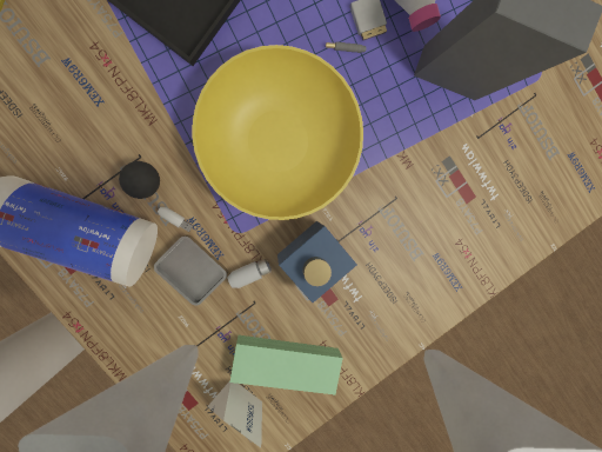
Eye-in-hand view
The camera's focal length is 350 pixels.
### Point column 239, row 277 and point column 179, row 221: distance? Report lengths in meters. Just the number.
0.091

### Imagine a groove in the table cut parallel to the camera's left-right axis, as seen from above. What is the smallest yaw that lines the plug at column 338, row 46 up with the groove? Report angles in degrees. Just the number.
4

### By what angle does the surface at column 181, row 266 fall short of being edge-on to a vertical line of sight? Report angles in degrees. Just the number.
90

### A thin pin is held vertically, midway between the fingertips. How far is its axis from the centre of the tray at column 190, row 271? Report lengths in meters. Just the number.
0.107

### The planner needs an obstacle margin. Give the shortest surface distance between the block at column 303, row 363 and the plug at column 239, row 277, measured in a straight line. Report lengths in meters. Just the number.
0.060

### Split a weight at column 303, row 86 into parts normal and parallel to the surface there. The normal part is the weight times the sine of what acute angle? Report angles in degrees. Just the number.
49

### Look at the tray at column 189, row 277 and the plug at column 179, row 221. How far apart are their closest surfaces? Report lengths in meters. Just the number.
0.005

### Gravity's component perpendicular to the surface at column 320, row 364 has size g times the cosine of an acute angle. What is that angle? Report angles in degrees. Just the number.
0

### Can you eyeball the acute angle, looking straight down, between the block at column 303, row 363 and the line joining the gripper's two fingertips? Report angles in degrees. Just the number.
10

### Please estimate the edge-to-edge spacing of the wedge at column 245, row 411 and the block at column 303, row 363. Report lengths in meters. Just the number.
0.010

